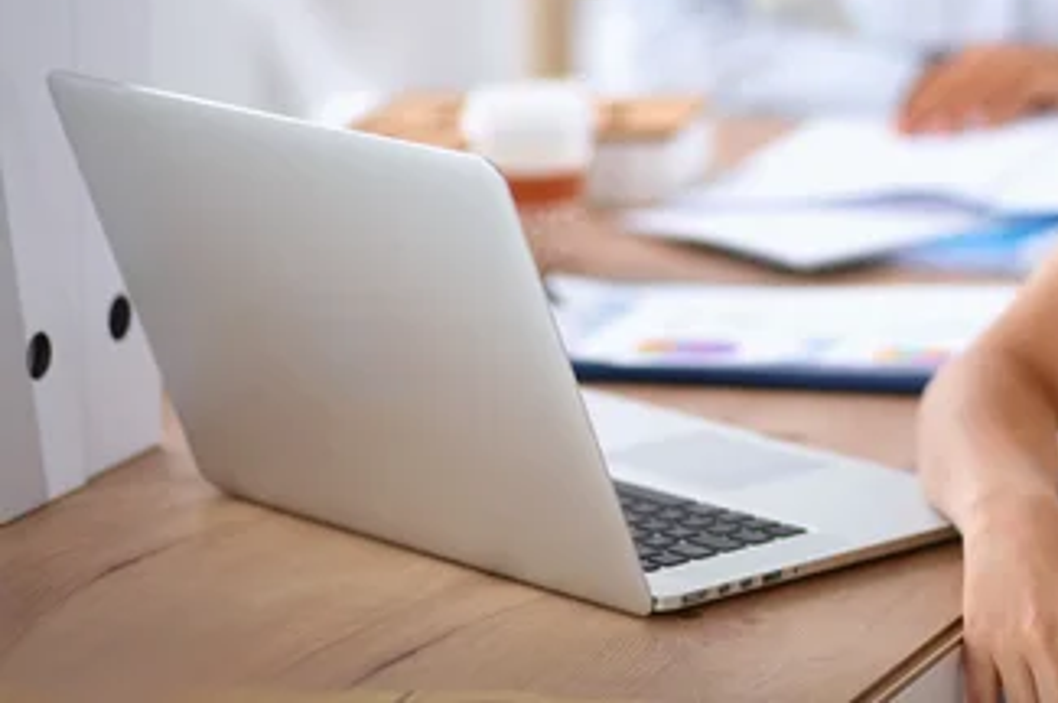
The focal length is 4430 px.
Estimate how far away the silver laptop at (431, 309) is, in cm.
191.3
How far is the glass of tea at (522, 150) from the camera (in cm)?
245.4
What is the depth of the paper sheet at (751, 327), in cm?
231.1
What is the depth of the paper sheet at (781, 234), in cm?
252.4
